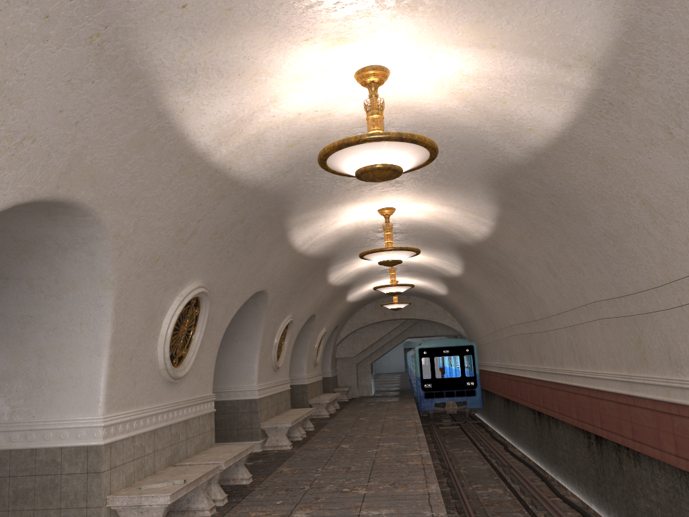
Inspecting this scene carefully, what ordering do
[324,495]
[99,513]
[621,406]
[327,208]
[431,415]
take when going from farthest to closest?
[431,415]
[327,208]
[621,406]
[324,495]
[99,513]

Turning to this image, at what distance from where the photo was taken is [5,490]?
5.49 metres

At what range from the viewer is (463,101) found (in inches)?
218

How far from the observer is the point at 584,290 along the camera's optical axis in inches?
320

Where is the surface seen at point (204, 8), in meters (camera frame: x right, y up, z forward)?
(-0.86, 1.55, 3.69)

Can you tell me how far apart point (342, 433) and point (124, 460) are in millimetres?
7929

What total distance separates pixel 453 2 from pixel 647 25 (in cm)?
123

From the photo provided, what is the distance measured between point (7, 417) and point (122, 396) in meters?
1.03

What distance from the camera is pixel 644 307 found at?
21.4 ft

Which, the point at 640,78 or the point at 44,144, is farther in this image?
the point at 640,78

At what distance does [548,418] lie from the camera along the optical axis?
484 inches

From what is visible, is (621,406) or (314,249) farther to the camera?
(314,249)

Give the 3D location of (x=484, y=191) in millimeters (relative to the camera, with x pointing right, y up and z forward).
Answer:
(1870, 892, 7954)

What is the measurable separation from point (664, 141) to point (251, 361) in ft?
28.4

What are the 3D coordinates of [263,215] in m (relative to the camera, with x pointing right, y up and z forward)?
(-1.04, 0.55, 7.64)

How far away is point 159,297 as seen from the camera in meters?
6.39

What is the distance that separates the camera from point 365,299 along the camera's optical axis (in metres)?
22.2

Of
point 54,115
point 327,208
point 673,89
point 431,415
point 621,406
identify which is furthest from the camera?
point 431,415

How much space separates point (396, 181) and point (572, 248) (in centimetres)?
247

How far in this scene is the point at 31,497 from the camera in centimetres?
546

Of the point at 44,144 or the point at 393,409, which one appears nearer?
the point at 44,144

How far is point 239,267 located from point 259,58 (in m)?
4.35

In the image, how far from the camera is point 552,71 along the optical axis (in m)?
4.55
